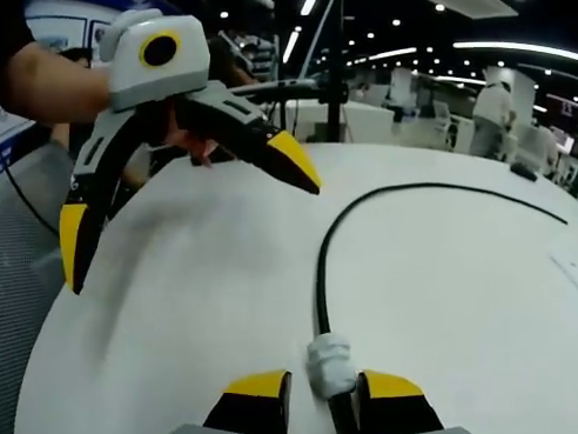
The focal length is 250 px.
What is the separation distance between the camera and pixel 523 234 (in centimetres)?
22.6

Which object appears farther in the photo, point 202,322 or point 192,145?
point 192,145

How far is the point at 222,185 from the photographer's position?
1.171 ft

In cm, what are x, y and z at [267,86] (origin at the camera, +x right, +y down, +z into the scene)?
(-5.7, -31.1, 53.3)

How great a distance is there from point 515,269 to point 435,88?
5.93m

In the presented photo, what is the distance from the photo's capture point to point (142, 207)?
0.31 m

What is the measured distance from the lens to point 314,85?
0.53 meters

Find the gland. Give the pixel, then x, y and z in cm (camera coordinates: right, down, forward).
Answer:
(330, 364), at (1.8, 6.5, 9.6)

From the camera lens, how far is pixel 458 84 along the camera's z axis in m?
4.08

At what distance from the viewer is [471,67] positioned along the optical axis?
3662mm

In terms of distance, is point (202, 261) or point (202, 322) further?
point (202, 261)

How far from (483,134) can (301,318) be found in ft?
12.61

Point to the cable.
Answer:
[323, 264]

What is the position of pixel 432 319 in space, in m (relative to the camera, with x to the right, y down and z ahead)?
(0.097, 0.067, 0.138)

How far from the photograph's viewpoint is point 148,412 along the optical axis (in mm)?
88

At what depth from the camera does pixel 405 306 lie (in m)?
0.15

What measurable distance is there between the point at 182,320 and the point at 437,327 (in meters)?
0.17

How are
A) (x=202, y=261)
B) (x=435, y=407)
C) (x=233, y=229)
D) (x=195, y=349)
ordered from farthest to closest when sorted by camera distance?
(x=233, y=229), (x=202, y=261), (x=195, y=349), (x=435, y=407)

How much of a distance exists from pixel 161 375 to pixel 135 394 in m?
0.02
